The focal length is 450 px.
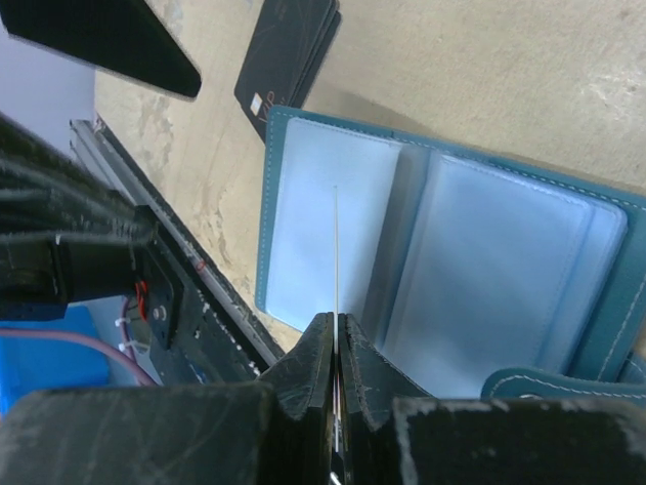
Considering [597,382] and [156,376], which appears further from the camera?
[156,376]

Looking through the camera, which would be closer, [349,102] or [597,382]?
[597,382]

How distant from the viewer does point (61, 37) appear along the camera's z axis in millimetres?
174

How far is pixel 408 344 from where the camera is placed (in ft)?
0.567

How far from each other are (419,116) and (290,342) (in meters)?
0.152

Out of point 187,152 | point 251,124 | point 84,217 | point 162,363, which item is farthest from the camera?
point 162,363

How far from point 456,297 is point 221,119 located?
0.213 meters

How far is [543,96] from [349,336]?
0.313ft

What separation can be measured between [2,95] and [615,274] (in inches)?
26.32

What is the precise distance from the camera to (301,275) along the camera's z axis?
0.203 metres

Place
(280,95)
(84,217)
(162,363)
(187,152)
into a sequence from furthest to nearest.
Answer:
(162,363) > (187,152) > (280,95) > (84,217)

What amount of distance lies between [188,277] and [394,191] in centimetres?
24.4

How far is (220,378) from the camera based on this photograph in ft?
1.091

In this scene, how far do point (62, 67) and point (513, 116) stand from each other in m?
0.612

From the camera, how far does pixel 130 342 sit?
19.17 inches

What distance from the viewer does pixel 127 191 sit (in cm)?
47.6

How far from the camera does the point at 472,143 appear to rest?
156 mm

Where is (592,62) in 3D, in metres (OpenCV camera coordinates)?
(0.077, -0.052, 0.124)

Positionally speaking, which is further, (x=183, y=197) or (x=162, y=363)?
(x=162, y=363)

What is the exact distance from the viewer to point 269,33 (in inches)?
9.70

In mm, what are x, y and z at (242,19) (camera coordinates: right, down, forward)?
(-48, -133, 270)

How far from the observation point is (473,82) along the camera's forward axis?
0.154 m

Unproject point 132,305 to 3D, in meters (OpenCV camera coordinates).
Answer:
(-0.197, 0.065, 0.468)
